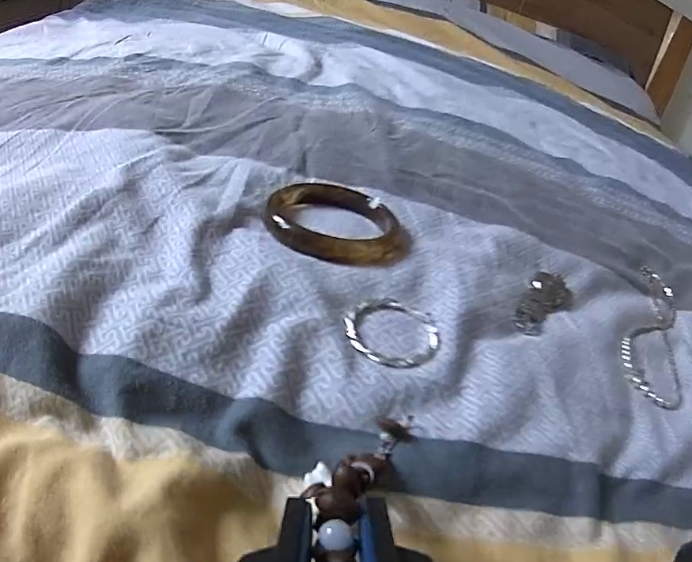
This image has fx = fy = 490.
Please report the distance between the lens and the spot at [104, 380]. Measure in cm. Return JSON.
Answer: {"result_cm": 15}
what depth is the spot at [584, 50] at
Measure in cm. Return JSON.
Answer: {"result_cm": 139}
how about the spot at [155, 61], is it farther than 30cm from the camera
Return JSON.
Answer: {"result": true}
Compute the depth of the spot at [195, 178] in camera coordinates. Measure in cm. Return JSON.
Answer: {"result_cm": 27}
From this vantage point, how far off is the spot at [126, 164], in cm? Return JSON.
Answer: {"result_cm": 26}
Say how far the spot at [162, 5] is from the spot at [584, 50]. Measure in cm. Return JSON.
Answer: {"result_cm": 129}
